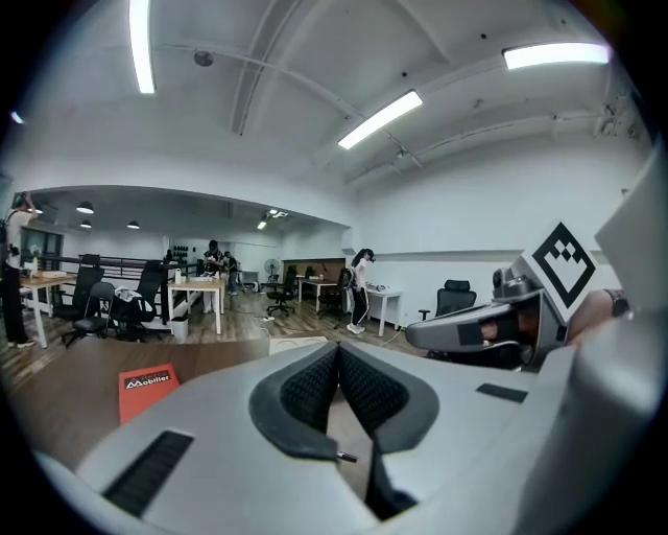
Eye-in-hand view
Q: Could you figure out which of the surface at [327, 167] and the surface at [223, 242] is farther away?
A: the surface at [223, 242]
Q: whats closer to the camera the surface at [386, 234] or the surface at [212, 228]
A: the surface at [386, 234]
Q: how far is the surface at [386, 234] from the surface at [223, 242] in real life
A: 5.40 metres
Q: From the camera's viewpoint, is the surface at [273, 239] closer in than the surface at [313, 326]? (Y/N)
A: N
Q: How far does the camera sit from the surface at [233, 224]?
A: 5.12 metres
Q: Judging from the image, how far is the surface at [313, 326] from the surface at [327, 167]?
A: 3.18 metres
